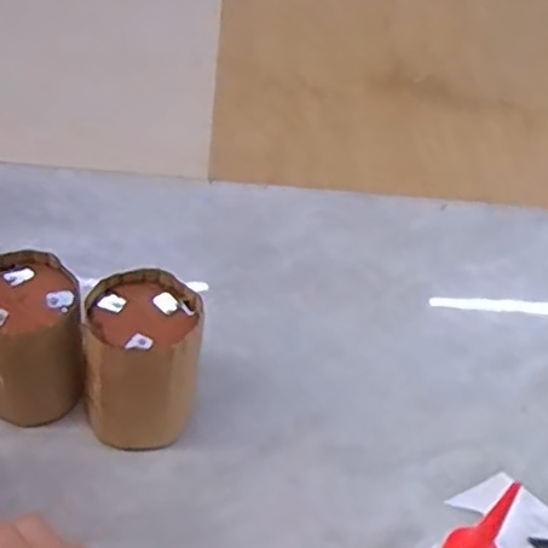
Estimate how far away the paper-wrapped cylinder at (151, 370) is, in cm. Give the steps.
Edge pixels: (142, 268), (142, 451)
Physical size ≈ 13.8 cm
Apparent size = 451 - 268 = 183 px
Focal length ≈ 760 px
Distance from the camera = focal length · physical size / apparent size = 760 · 13.8 / 183 = 57.3 cm
